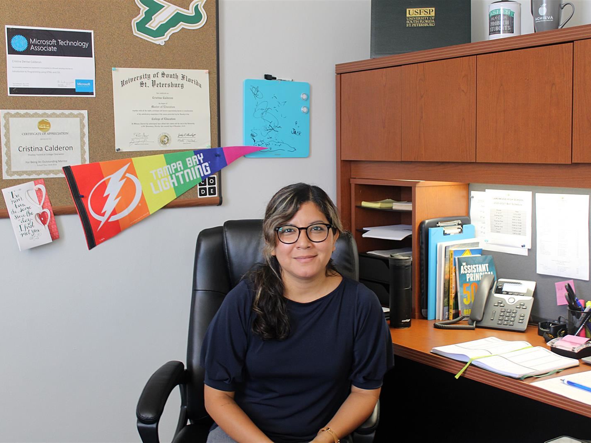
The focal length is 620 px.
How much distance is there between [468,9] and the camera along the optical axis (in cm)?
235

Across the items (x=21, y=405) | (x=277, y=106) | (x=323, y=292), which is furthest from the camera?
(x=277, y=106)

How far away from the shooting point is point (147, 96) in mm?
2274

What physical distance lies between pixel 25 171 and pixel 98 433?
1.00 meters

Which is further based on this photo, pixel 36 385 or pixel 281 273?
pixel 36 385

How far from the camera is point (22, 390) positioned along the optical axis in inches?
85.1

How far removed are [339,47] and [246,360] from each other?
1.53 meters

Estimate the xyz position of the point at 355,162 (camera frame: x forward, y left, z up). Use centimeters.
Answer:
(266, -26, 26)

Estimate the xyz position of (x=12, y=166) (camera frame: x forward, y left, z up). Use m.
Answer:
(2.08, 0.95, 0.18)

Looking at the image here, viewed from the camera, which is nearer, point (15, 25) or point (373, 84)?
point (15, 25)

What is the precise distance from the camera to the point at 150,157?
2296 millimetres

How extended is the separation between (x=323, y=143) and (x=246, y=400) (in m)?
1.31

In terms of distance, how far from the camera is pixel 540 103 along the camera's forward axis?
1923 mm

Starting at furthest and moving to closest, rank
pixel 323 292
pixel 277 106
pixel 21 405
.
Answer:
pixel 277 106, pixel 21 405, pixel 323 292

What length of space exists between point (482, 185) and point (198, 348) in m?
1.31

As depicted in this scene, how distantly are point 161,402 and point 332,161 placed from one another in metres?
1.40

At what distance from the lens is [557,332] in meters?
2.06

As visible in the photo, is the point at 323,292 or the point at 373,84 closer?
the point at 323,292

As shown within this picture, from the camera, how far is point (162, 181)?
7.62ft

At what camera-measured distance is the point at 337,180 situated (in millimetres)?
2696

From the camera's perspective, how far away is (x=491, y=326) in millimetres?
2217

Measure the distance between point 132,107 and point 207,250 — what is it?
647mm

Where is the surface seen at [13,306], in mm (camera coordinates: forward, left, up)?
(2128, 969, -293)
